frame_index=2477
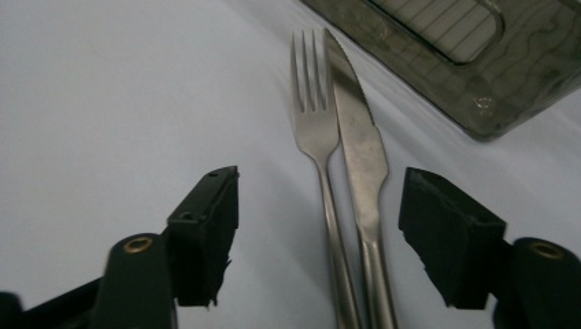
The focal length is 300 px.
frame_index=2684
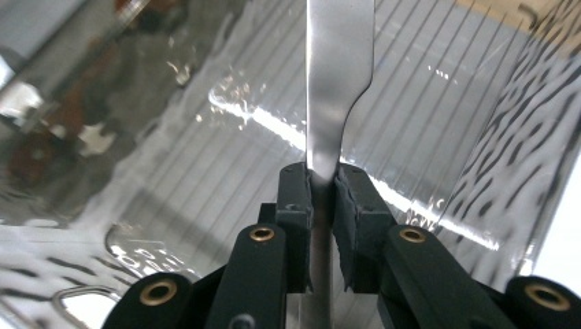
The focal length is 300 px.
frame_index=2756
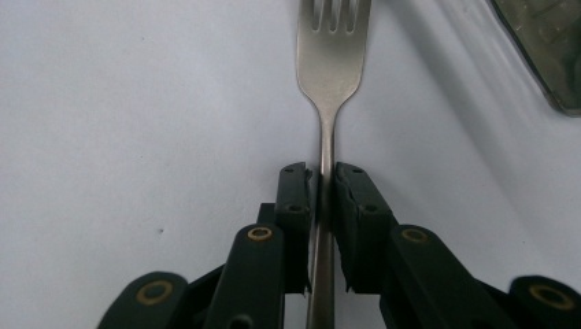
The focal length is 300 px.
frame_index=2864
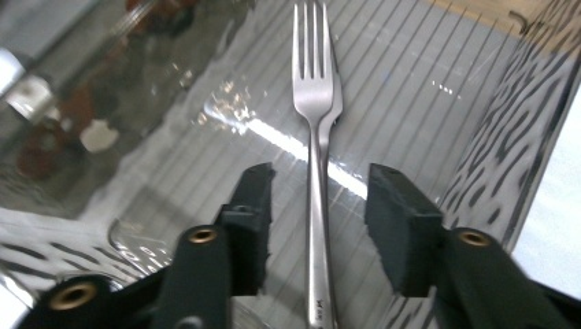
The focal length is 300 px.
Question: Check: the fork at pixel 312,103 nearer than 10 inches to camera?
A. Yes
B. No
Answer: A

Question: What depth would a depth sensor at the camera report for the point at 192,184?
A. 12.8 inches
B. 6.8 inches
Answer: B

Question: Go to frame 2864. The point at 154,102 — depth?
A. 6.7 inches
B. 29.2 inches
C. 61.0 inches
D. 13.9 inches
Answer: A

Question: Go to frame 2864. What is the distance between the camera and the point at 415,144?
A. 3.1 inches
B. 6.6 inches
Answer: B

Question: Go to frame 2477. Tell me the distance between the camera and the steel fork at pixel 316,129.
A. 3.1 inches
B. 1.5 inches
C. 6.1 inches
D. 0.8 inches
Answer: C

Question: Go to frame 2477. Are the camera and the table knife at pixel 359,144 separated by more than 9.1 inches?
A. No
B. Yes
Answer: A

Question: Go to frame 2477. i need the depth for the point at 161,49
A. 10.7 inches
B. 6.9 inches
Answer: B

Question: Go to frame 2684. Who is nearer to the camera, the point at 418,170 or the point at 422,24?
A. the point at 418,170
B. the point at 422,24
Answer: A

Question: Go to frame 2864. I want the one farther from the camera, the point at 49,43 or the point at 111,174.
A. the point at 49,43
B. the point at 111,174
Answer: A

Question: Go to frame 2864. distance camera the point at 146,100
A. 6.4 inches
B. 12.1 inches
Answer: A

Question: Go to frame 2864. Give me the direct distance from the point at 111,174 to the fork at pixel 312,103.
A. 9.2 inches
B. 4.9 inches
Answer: B

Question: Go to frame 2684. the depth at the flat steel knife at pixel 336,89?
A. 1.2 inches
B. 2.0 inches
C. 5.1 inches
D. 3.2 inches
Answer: D

